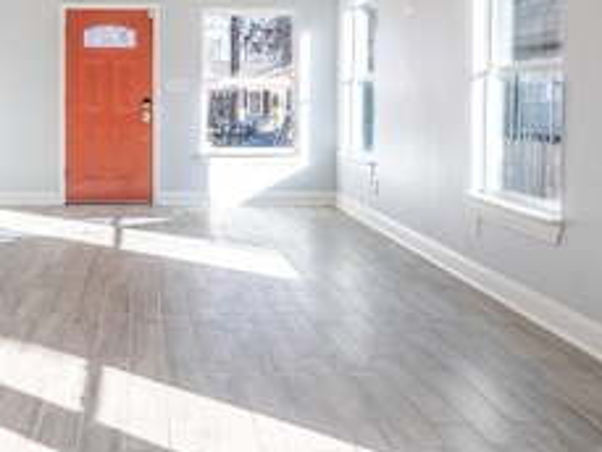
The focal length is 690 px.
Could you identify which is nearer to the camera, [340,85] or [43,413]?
[43,413]

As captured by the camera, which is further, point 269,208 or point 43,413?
point 269,208

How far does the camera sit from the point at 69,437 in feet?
7.95

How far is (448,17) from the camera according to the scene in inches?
187

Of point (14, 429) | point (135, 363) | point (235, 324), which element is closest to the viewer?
point (14, 429)

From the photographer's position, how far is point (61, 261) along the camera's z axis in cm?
468

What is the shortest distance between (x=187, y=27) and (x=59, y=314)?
13.5 ft

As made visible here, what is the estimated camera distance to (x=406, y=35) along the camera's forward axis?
17.9 ft

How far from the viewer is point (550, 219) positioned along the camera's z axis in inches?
151

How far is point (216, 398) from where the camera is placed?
2834 mm

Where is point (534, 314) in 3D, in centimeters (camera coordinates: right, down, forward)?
(113, 40, 405)

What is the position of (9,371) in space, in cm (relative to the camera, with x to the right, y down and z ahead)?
(-124, 61, 287)

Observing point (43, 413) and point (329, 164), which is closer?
point (43, 413)

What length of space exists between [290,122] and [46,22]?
2772mm

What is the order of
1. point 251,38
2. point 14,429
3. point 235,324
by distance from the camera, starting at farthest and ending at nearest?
point 251,38 → point 235,324 → point 14,429

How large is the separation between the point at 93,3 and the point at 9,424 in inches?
206

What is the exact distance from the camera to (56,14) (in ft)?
21.5

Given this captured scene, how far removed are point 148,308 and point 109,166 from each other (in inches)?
140

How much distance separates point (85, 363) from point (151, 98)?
14.5ft

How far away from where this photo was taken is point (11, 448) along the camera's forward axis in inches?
91.0

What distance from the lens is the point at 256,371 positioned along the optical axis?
3.13 meters

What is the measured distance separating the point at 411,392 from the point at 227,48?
4.89 meters

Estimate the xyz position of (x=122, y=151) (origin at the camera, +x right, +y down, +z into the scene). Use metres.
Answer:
(-1.89, -0.78, 7.03)
